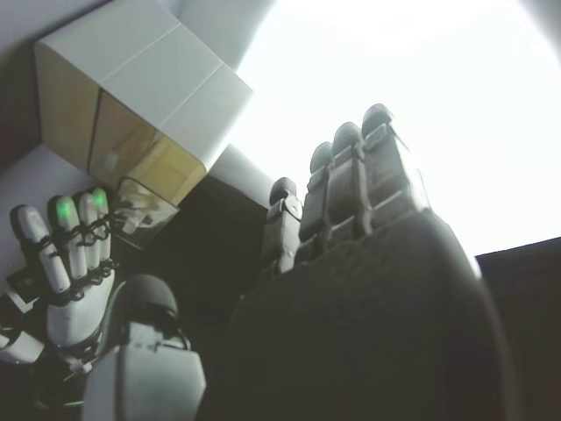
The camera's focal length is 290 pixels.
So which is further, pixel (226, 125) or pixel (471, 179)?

Pixel (471, 179).

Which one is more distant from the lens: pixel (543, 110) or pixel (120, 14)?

Pixel (543, 110).

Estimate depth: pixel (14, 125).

24.9 centimeters.

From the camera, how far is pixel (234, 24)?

42.1 centimeters.

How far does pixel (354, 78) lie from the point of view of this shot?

43.5 centimeters.

